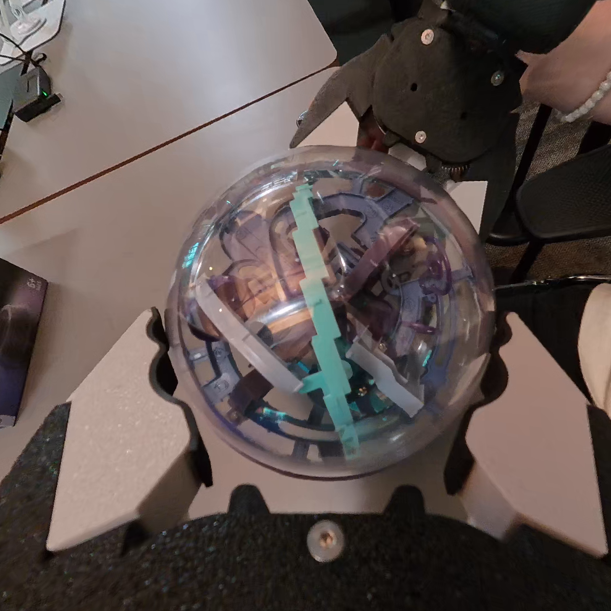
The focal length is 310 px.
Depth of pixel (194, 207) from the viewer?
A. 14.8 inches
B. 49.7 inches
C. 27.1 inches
A.
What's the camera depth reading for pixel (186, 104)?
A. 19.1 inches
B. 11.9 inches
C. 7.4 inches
A.
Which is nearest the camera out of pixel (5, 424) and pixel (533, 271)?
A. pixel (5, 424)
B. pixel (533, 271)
A.
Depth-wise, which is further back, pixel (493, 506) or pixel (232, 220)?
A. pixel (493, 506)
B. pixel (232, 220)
B.
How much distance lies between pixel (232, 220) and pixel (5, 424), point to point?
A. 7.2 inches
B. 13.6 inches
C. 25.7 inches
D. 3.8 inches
B.
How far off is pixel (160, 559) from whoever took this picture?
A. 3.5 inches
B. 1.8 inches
B.
